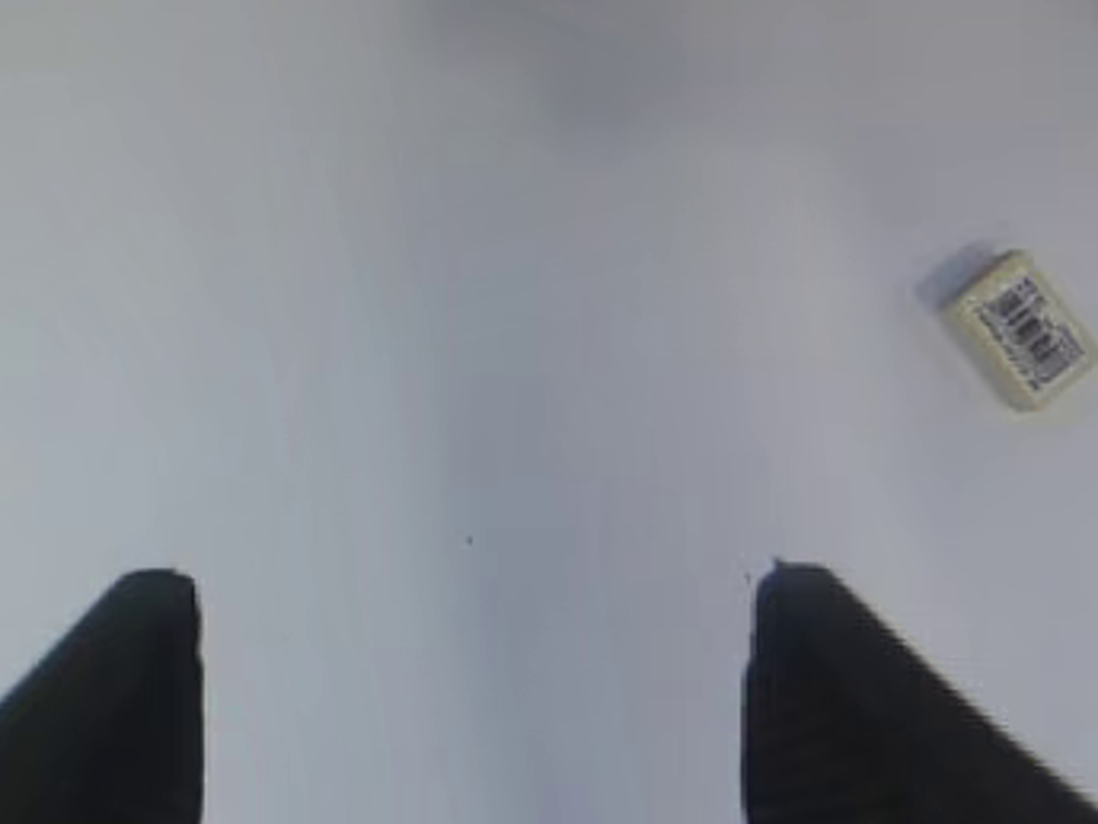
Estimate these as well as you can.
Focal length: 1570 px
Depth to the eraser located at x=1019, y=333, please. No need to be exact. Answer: 36cm
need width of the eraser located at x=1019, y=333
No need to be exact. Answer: 3cm
